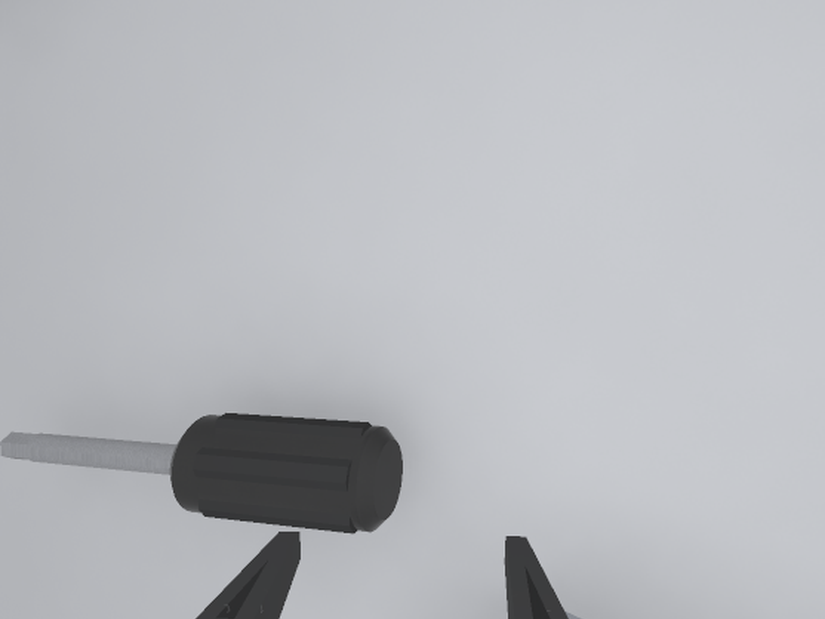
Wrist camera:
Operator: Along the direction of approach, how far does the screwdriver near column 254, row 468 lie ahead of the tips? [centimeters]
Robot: 4.1 cm
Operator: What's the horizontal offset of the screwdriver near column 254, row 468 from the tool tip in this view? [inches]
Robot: left 1.6 in
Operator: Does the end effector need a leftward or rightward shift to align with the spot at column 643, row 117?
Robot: right
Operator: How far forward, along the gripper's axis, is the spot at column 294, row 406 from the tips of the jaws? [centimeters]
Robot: 6.9 cm
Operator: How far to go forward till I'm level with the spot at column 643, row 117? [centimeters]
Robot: 5.8 cm
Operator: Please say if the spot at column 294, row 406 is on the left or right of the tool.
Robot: left
